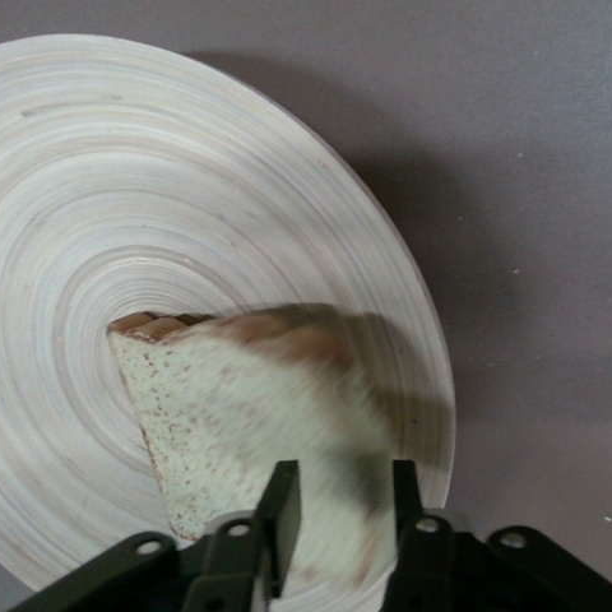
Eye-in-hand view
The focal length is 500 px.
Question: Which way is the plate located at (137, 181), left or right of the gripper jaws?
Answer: For the plate located at (137, 181), it's left.

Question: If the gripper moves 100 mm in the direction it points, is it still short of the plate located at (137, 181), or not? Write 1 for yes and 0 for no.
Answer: 0

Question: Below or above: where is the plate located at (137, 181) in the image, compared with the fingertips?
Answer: The plate located at (137, 181) appears above the fingertips in the image.

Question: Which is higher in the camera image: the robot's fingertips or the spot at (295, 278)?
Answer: In the camera image, the spot at (295, 278) appears higher than the robot's fingertips.

